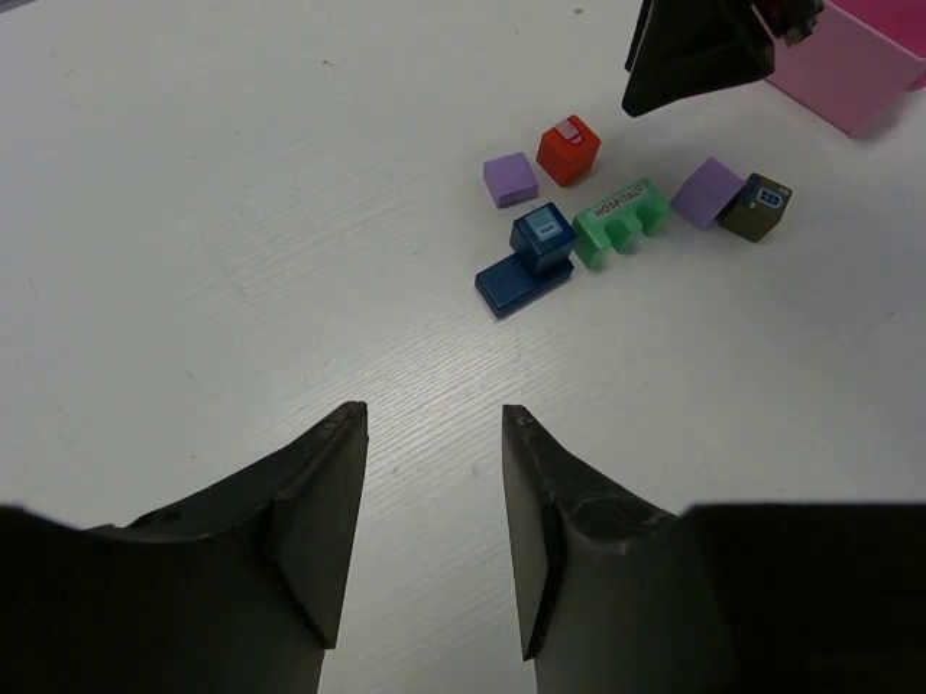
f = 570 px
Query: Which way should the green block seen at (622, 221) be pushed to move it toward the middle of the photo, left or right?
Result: left
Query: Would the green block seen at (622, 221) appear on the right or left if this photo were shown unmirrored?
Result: right
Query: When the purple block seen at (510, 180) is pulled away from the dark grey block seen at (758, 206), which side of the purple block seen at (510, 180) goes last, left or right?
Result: right
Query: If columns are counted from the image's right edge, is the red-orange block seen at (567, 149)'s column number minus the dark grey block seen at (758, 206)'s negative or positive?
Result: positive
